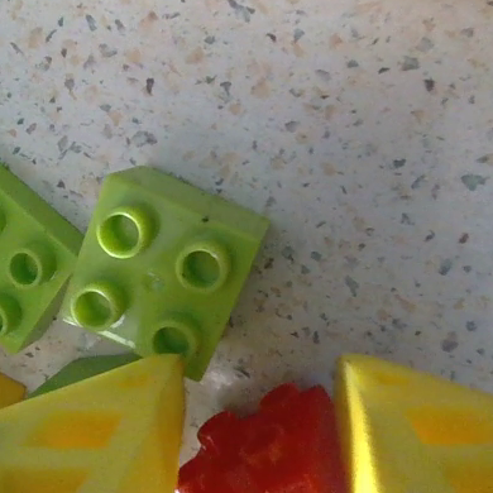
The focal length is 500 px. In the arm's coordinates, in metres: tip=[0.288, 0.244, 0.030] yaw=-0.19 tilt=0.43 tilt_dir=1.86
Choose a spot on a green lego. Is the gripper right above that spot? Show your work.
Green lego: at (162, 267)
Spot straight below the gripper: (277, 342)
Gap right in the image ≈ -0.018 m
Gap up in the image ≈ 0.021 m
Image right, in the arm's axes = (cos(yaw), sin(yaw)) = (cos(-0.19), sin(-0.19)) = (0.982, -0.189)
Image up, in the arm's axes = (-sin(yaw), cos(yaw)) = (0.189, 0.982)
Move = gap right × image right + gap up × image up = -0.018 × (0.982, -0.189) + 0.021 × (0.189, 0.982) = (-0.014, 0.024) m
Goal = tip + move = (0.288, 0.244) + (-0.014, 0.024) = (0.274, 0.268) m
Distance to move = √((-0.014)² + 0.024²) = 0.028 m
Lined up (within 0.02 m)? 0.028 ≥ 0.02, so no
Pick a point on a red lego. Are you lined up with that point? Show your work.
Red lego: at (268, 458)
Spot straight below the gripper: (277, 342)
Gap right in the image ≈ 0.003 m
Gap up in the image ≈ -0.012 m
Image right, in the arm's axes = (cos(yaw), sin(yaw)) = (cos(-0.19), sin(-0.19)) = (0.982, -0.189)
Image up, in the arm's axes = (-sin(yaw), cos(yaw)) = (0.189, 0.982)
Move = gap right × image right + gap up × image up = 0.003 × (0.982, -0.189) + (-0.012) × (0.189, 0.982) = (0.001, -0.012) m
Goal = tip + move = (0.288, 0.244) + (0.001, -0.012) = (0.289, 0.232) m
Distance to move = √(0.001² + (-0.012)²) = 0.012 m
Lined up (within 0.02 m)? 0.012 < 0.02, so yes
